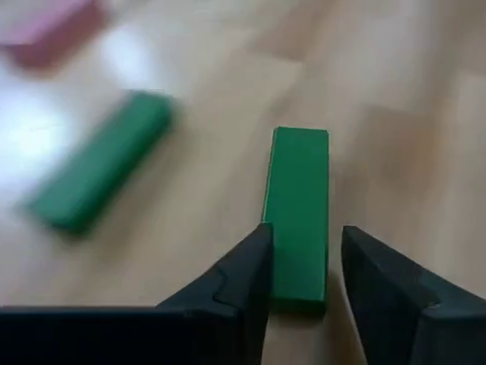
Estimate how far from the lens the green block at pixel (297, 207) is.
Options: 10 cm | 23 cm
Answer: 10 cm
Teleop question: on the wrist feed, do I drive up or down to aim at the green block at pixel (297, 207)?
Options: down | up
Answer: up
